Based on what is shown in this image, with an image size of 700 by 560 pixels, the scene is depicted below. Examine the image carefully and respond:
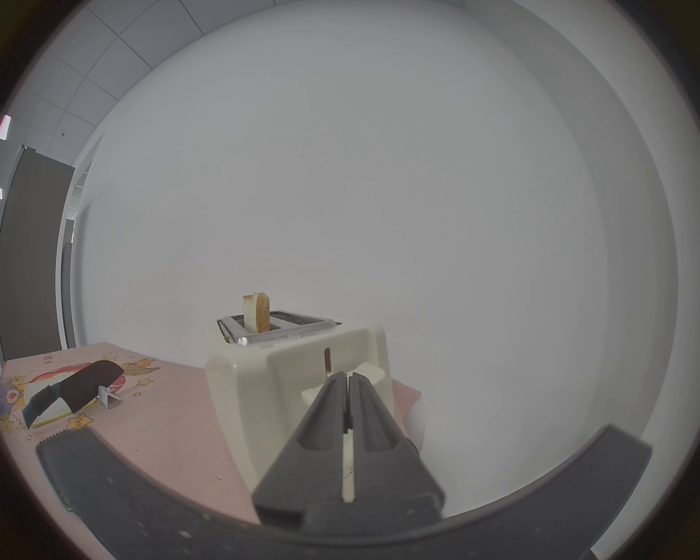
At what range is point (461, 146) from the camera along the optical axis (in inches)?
14.02

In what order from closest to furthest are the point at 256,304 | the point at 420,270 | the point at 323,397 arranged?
the point at 323,397 < the point at 256,304 < the point at 420,270

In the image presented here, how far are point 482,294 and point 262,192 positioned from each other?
0.52 metres

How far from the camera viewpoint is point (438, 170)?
1.181 ft

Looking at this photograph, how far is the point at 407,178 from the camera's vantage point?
0.36m

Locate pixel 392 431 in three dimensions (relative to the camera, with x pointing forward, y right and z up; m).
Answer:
(0.051, 0.014, -0.051)

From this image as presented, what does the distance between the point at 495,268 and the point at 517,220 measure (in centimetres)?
13.8

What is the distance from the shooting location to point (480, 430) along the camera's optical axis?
32.5cm

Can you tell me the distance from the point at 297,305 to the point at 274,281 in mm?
70

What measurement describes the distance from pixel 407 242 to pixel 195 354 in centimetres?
57.3

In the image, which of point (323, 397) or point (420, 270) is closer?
point (323, 397)

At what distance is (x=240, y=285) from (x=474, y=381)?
1.814ft

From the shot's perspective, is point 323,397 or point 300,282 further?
point 300,282

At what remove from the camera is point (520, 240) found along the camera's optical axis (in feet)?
1.11

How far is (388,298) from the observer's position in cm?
35.3

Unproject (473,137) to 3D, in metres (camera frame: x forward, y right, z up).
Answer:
(0.353, 0.310, 0.352)

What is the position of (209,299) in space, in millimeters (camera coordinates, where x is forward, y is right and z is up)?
(385, -331, -51)

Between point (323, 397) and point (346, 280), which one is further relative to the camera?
point (346, 280)

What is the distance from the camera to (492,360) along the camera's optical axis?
334 mm

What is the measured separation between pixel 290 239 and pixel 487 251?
415 mm

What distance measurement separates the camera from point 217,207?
0.39m

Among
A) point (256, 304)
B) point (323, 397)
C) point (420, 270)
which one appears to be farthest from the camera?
point (420, 270)

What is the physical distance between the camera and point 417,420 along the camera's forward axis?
34.6cm
